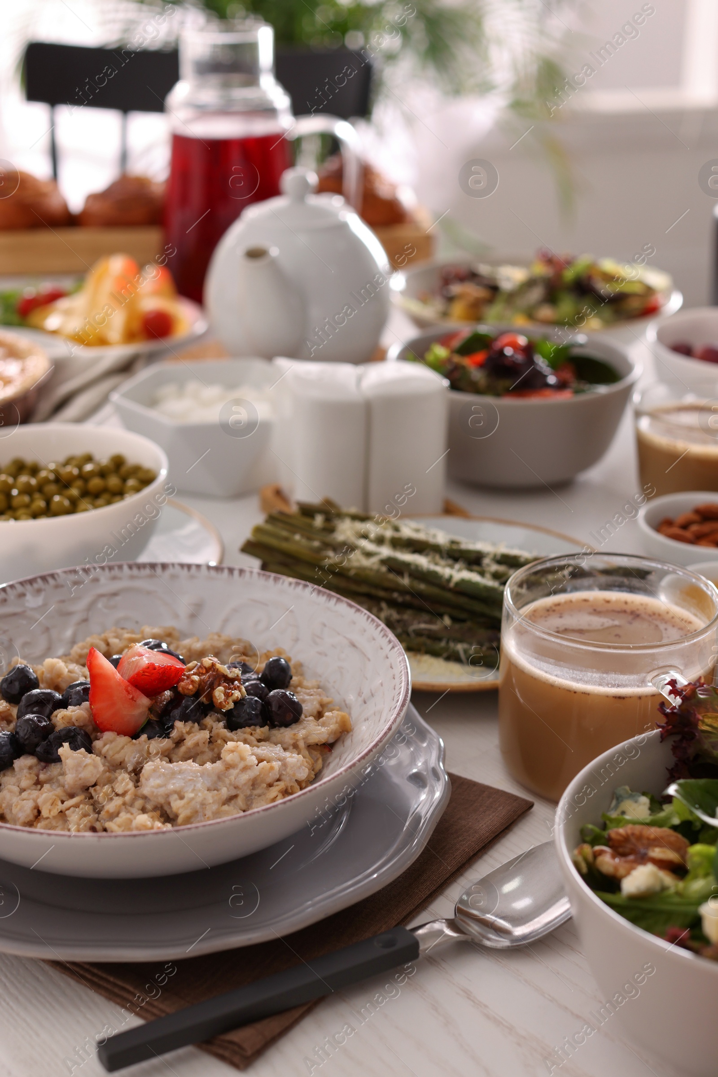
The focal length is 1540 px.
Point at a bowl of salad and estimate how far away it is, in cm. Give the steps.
Location: (537, 293)
Edge pixels: (391, 289), (681, 297)
Apparent span = sqrt((681 - 391)**2 + (297 - 289)**2) = 290 px
Real span ~ 25.9 cm
Depth = focal length * real span / apparent span = 1540 * 25.9 / 290 = 137.5 cm
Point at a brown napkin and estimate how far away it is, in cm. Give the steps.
Location: (317, 939)
Edge pixels: (143, 1017), (531, 803)
Apparent span = sqrt((531 - 143)**2 + (1017 - 803)**2) = 443 px
Real span ~ 21.2 cm
Depth = focal length * real span / apparent span = 1540 * 21.2 / 443 = 73.7 cm
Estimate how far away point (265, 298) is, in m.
1.16
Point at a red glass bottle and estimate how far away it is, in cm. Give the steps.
Location: (221, 140)
Edge pixels: (190, 297), (244, 22)
Apparent span = sqrt((244 - 190)**2 + (297 - 22)**2) = 280 px
Real span ~ 24.3 cm
Depth = focal length * real span / apparent span = 1540 * 24.3 / 280 = 133.7 cm
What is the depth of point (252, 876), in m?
0.75
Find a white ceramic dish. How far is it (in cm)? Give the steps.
Location: (431, 280)
Edge pixels: (390, 287), (678, 308)
Apparent span = sqrt((678 - 390)**2 + (308 - 287)**2) = 289 px
Real span ~ 26.4 cm
Depth = focal length * real span / apparent span = 1540 * 26.4 / 289 = 140.7 cm
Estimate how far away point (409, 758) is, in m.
0.81
